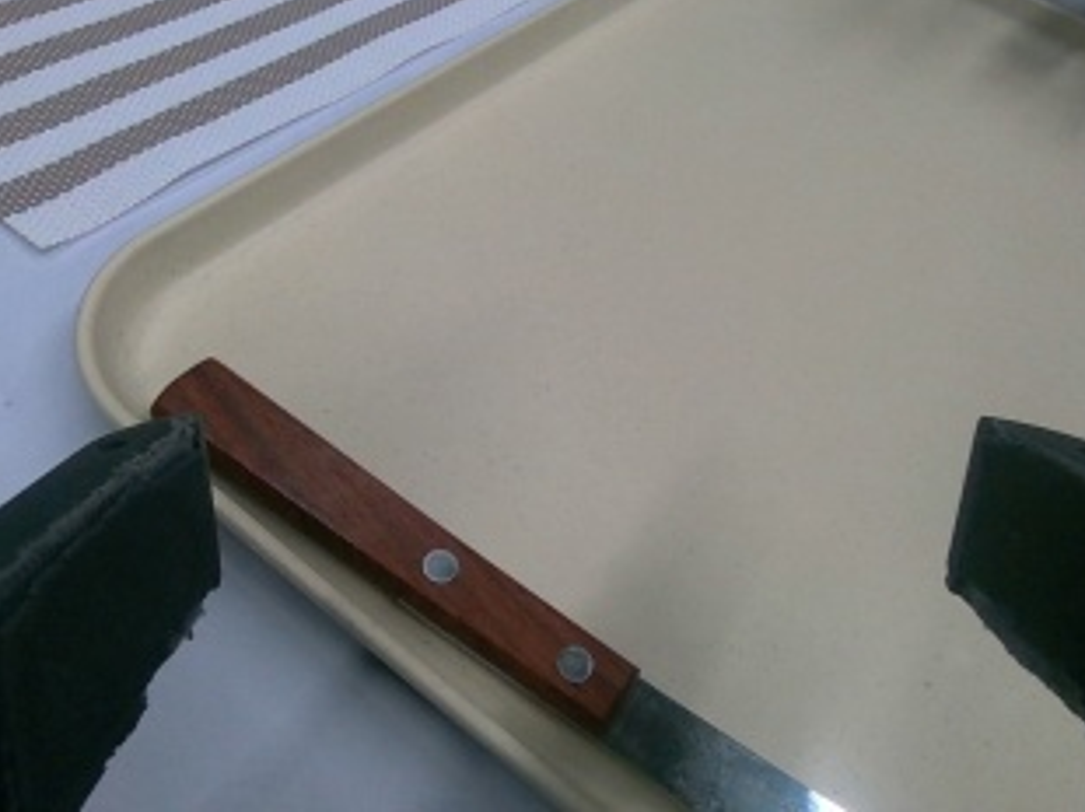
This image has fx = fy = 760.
1. Identify the wooden handle and give its position relative to the camera as x, y, z in mm, using the axes x right, y down, z forward.
(-43, 12, 136)
